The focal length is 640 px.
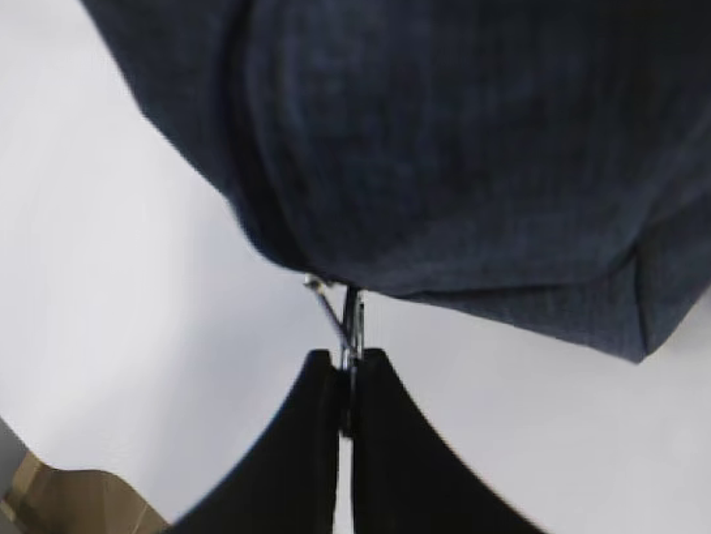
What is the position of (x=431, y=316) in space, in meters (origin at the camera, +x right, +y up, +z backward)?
(0.027, -0.018, -0.229)

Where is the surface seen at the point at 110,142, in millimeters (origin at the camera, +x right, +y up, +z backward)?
(-135, 68, -351)

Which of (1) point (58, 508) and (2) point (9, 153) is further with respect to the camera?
(1) point (58, 508)

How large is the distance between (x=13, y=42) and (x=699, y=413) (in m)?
0.45

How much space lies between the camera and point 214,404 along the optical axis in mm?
275

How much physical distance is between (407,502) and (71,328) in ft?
1.01

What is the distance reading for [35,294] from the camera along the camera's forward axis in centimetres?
36.1

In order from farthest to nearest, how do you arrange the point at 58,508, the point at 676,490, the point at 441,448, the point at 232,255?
the point at 58,508
the point at 232,255
the point at 676,490
the point at 441,448

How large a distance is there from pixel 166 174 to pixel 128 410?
0.382 ft

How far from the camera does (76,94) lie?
0.38m

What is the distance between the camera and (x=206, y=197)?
0.999ft

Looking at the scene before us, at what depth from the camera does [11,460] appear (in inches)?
51.97

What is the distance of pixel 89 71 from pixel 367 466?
0.36 meters

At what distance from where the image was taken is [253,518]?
0.223 ft

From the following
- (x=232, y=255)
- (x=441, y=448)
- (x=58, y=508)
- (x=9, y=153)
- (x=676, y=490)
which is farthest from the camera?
(x=58, y=508)

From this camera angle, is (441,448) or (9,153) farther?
(9,153)

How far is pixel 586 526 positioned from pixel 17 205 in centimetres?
35.6

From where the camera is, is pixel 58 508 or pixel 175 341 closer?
pixel 175 341

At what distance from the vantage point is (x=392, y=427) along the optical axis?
8.9 cm

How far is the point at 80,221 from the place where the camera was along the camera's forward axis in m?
0.35

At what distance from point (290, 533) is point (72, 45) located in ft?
1.31

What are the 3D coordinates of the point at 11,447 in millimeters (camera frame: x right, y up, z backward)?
(-701, -367, -1313)

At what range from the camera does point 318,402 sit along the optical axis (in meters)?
0.10
